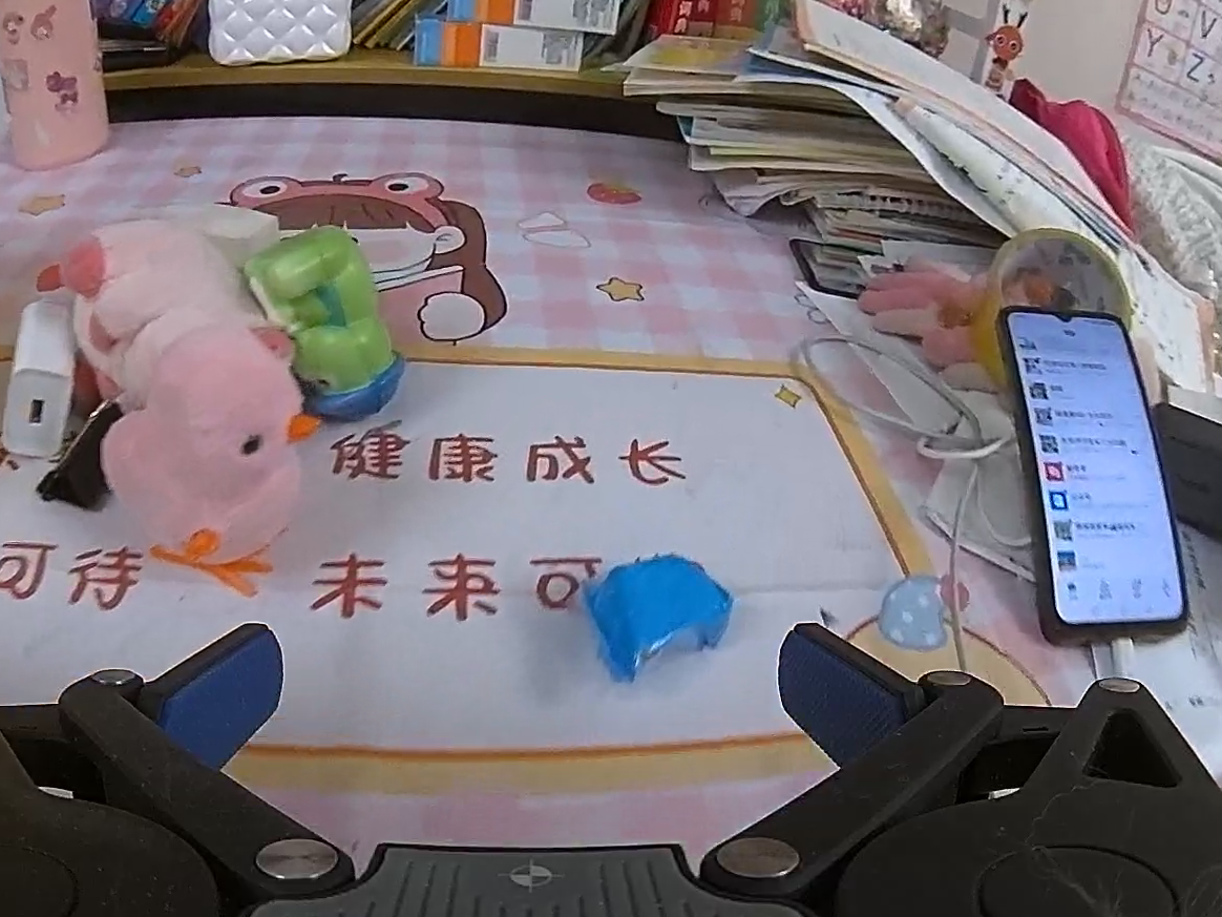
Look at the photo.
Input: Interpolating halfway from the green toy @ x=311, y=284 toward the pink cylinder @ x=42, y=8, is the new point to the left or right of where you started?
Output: Left
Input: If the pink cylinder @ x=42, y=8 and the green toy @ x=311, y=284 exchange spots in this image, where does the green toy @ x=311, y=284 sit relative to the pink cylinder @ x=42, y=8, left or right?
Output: Left
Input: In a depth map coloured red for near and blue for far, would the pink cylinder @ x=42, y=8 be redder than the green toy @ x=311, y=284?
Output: No
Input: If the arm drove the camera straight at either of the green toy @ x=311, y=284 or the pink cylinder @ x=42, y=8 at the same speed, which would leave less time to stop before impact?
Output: The green toy
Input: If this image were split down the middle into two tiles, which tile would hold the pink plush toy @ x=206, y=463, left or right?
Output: Left
